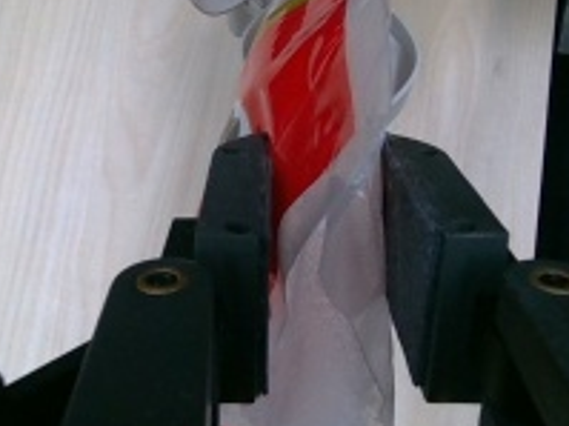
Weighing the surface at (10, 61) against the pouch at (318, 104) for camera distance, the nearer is the pouch at (318, 104).
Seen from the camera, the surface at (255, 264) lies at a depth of 8.4 cm.
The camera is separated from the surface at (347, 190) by 10.0 cm.
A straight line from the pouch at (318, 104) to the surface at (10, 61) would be 35.8 cm long.
